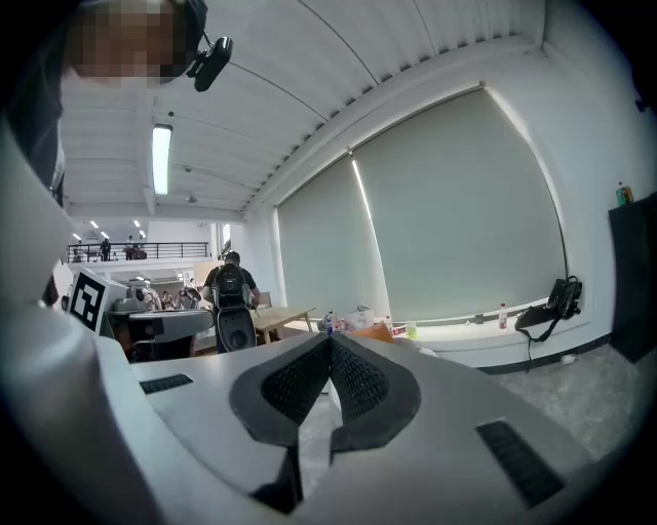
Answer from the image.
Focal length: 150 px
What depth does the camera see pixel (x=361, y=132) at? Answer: About 59.0 inches.
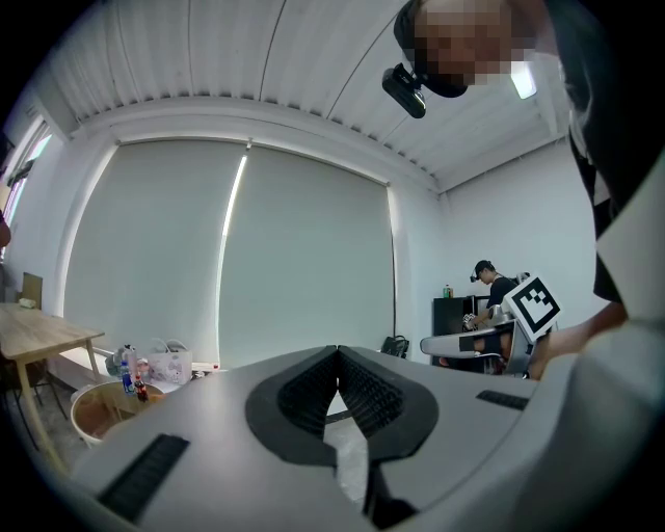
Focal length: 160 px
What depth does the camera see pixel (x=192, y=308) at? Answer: About 36.5 inches.
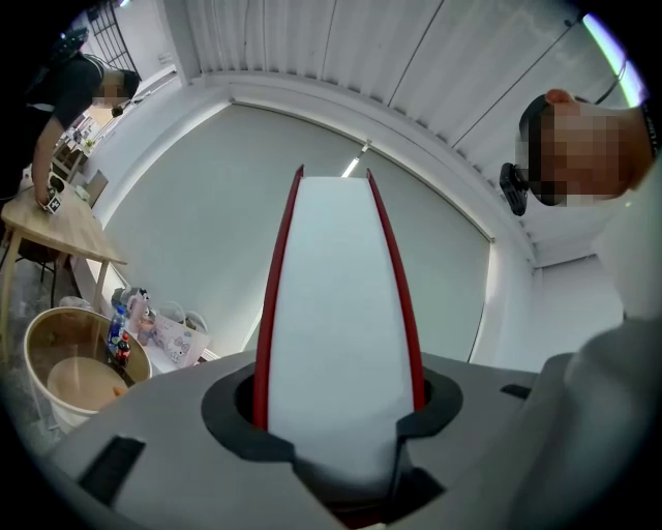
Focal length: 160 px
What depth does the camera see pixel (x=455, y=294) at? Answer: About 43.0 inches.
